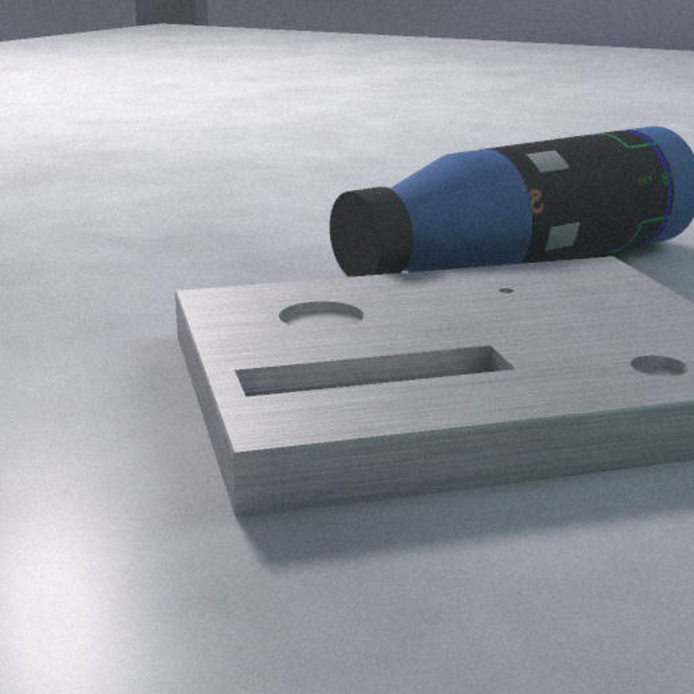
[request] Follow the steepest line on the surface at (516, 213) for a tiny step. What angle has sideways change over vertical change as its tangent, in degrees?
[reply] 14°
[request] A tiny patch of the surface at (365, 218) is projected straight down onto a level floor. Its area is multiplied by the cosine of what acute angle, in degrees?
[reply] 89°
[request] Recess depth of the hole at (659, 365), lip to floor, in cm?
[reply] 0.3 cm
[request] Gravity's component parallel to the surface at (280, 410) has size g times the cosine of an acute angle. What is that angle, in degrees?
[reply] 90°
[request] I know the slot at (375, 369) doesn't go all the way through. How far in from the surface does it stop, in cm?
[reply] 0.6 cm
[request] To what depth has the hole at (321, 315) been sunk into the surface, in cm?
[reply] 0.3 cm
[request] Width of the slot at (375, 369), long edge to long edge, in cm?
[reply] 1.7 cm
